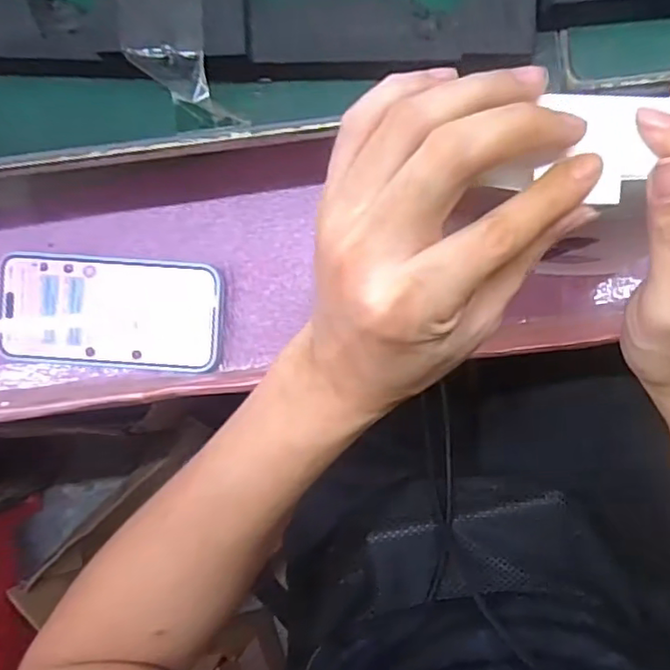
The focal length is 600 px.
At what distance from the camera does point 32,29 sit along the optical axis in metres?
0.39

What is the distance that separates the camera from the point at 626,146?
0.22 metres

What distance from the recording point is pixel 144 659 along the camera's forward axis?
32.7 cm

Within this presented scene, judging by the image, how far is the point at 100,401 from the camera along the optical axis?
17.28 inches

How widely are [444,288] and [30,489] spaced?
1132mm

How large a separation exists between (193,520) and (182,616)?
0.06 m

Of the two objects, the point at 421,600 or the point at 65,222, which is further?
the point at 65,222

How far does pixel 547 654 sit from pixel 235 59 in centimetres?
38.6

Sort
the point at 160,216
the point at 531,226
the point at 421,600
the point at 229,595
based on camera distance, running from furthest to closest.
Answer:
the point at 160,216 → the point at 421,600 → the point at 229,595 → the point at 531,226

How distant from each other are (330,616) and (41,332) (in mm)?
296

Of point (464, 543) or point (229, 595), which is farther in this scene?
point (464, 543)

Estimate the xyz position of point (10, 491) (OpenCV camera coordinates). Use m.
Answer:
(-0.522, 0.270, 1.114)

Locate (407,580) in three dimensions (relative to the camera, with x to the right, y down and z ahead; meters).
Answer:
(0.055, 0.178, 0.421)

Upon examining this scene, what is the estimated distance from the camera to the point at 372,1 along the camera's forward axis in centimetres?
35.8

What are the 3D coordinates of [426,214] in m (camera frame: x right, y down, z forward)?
(0.033, -0.041, 0.210)

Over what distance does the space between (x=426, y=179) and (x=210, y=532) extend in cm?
21.2

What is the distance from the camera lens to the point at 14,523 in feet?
3.67

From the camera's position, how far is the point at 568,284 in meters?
0.43

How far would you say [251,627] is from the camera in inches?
37.99

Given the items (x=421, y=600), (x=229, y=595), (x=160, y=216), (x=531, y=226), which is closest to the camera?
(x=531, y=226)

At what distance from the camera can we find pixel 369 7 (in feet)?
1.17

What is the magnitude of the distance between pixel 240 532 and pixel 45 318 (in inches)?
10.25

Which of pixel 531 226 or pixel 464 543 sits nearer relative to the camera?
pixel 531 226
